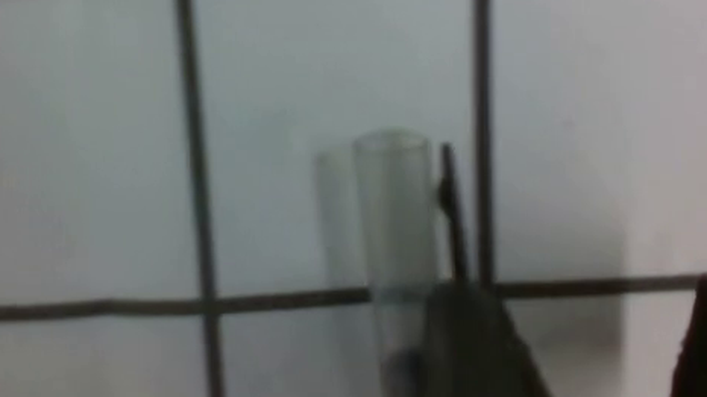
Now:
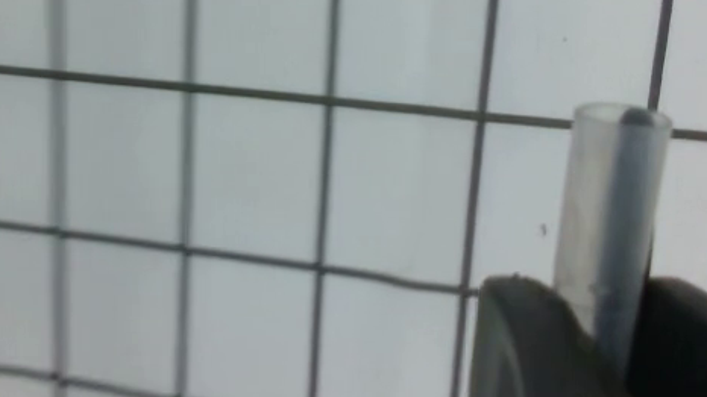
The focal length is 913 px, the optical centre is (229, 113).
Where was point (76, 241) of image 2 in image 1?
out of view
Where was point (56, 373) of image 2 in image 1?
out of view
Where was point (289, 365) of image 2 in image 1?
out of view
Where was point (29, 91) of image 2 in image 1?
out of view
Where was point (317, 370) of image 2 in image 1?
out of view
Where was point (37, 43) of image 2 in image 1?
out of view
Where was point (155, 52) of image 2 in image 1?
out of view
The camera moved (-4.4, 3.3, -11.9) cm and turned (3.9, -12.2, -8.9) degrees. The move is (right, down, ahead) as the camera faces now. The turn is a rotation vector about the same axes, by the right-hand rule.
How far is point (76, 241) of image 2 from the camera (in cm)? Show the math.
Same point in image 1: out of view, so can't triangulate
Depth: about 39.9 cm
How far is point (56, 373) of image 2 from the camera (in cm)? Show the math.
Same point in image 1: out of view, so can't triangulate
Depth: about 41.4 cm
